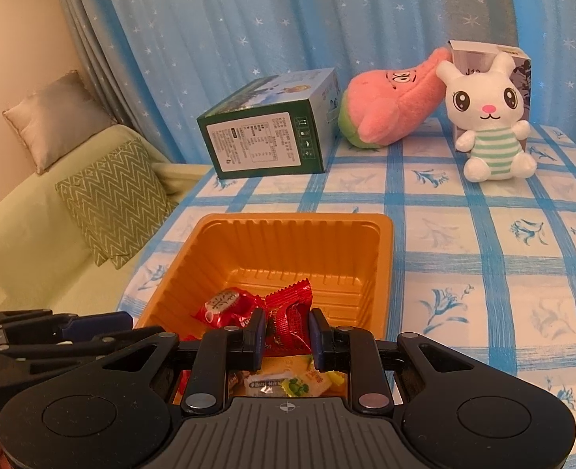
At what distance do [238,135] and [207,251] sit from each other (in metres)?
0.229

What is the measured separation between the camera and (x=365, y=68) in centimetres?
63.9

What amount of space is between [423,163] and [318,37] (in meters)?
0.485

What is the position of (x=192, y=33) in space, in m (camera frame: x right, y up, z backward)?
(-0.318, 0.679, -0.791)

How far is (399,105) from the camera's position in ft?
1.380

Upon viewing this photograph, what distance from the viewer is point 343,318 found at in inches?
10.79

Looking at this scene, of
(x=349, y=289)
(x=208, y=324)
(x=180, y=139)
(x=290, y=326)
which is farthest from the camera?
(x=180, y=139)

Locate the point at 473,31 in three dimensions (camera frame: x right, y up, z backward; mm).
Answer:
(371, 411, -398)

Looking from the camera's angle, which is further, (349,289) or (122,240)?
(122,240)

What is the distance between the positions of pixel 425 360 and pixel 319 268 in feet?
0.807

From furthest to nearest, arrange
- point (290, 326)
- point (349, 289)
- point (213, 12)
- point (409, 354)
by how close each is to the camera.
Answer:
point (213, 12) > point (349, 289) > point (290, 326) > point (409, 354)

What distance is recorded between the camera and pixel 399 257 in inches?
12.14

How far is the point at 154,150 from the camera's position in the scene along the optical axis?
4.034ft

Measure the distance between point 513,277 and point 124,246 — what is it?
1147 millimetres

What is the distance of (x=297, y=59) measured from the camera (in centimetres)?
69.5

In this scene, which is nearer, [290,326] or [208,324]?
[290,326]

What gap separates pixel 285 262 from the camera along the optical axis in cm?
32.7

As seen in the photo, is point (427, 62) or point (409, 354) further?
point (427, 62)

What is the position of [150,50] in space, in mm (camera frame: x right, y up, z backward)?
(-538, 734, -913)

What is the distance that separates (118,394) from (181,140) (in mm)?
1315

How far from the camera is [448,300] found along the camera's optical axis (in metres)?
0.254

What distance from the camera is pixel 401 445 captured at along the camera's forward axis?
0.135ft

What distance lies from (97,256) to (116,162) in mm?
384
